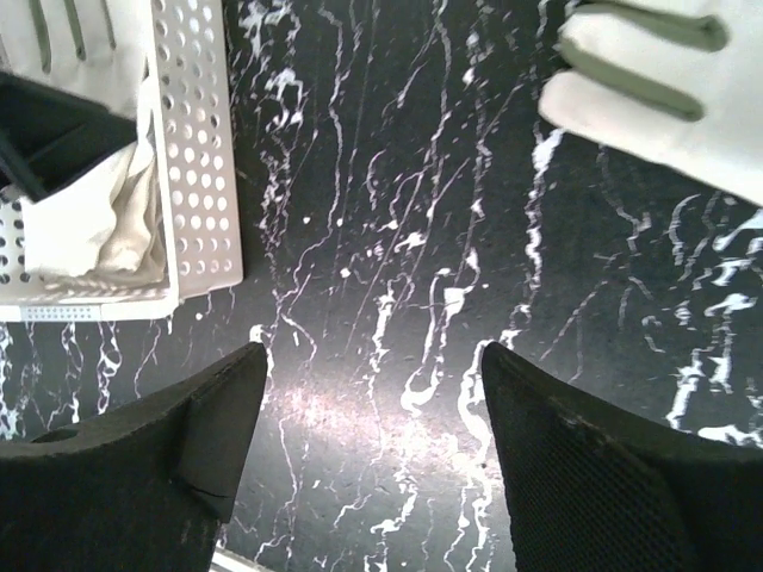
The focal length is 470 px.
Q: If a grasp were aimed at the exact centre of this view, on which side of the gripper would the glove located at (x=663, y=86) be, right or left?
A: Right
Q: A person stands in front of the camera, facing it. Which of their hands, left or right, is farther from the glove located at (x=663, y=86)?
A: Right
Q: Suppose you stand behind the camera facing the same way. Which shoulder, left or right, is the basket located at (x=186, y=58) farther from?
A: Right
